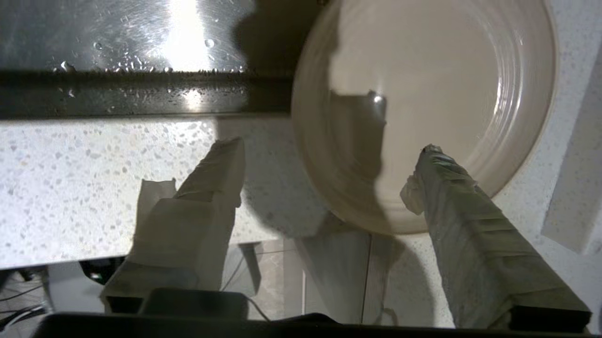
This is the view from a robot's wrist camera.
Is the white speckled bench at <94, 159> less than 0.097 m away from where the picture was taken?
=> Nope
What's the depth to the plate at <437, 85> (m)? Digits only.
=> 0.221
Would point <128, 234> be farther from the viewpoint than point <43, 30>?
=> Nope
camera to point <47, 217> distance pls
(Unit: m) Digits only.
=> 0.198
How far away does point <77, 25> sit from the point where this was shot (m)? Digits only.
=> 0.337
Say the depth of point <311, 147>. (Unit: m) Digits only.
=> 0.202
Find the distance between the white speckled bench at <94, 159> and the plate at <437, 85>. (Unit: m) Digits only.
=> 0.239
